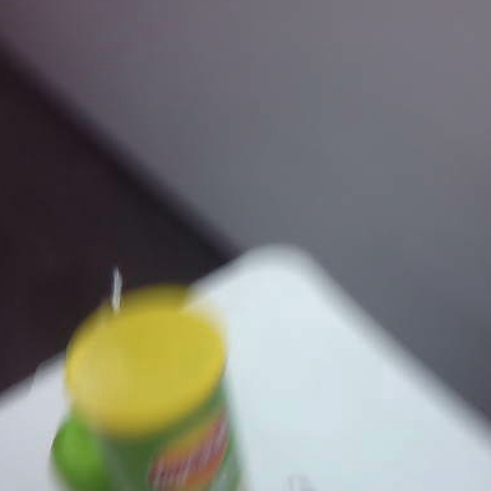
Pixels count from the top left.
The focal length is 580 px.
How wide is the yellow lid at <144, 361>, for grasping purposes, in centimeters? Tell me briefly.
Around 6.9 centimeters, I'd say.
